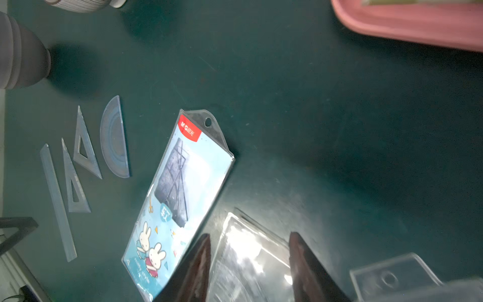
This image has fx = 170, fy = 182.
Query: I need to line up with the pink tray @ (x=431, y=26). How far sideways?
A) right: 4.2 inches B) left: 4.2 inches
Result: A)
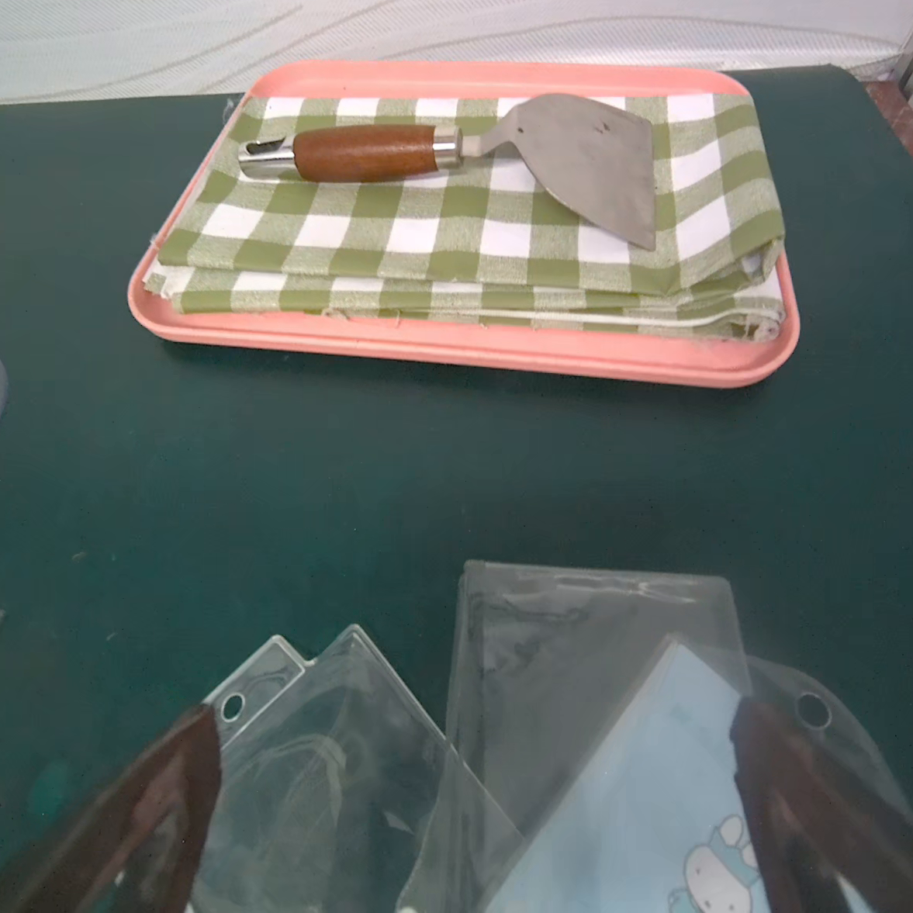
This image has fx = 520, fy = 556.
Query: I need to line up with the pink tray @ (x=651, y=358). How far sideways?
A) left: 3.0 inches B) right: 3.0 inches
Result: B)
